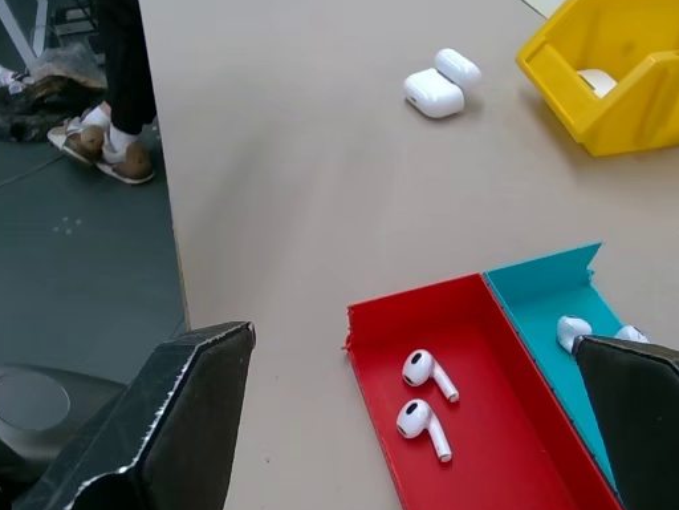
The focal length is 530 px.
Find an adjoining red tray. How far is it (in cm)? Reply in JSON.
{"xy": [523, 485], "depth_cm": 22.9}
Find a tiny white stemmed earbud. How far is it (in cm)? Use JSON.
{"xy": [569, 326], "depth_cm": 27.1}
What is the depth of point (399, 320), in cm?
27.2
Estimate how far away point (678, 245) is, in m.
0.325
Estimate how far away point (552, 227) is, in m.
0.335
